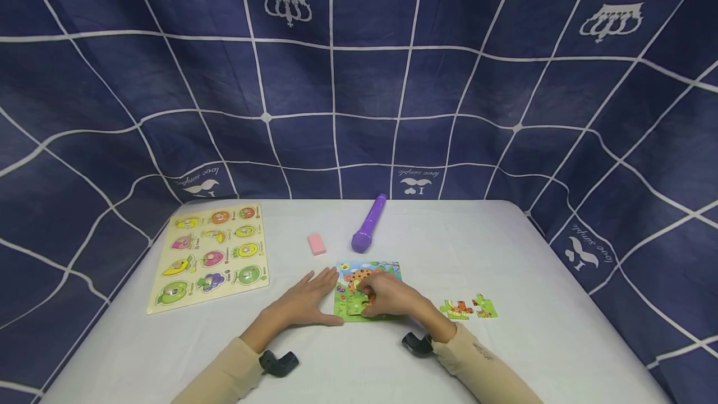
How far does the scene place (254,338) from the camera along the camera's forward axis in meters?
0.418

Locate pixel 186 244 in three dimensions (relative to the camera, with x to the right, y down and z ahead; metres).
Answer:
(-0.427, 0.113, 0.619)

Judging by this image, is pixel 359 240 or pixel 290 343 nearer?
pixel 290 343

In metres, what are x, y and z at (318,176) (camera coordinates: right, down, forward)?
(-0.126, -0.079, 0.715)

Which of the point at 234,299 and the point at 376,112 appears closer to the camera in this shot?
the point at 234,299

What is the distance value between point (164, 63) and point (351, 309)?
0.637m

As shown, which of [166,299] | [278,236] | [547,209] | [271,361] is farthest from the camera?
[547,209]

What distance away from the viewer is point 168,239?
629 millimetres

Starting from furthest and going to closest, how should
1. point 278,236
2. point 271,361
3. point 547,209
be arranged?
point 547,209 > point 278,236 > point 271,361

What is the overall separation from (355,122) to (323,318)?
0.479 m

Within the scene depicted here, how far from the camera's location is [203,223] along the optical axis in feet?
2.209

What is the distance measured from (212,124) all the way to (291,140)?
0.182 meters

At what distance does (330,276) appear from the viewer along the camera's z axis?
572mm

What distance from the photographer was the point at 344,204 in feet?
2.704

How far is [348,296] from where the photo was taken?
0.536 m

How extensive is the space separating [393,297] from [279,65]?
54.2 centimetres

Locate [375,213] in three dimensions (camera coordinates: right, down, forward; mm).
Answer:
(33, 33, 706)

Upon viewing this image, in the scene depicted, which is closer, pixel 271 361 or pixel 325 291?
pixel 271 361

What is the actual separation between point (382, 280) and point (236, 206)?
0.501m

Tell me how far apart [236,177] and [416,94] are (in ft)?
1.775

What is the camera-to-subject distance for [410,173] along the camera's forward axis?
741 mm

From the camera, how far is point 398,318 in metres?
0.515

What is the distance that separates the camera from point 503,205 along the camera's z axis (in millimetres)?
835
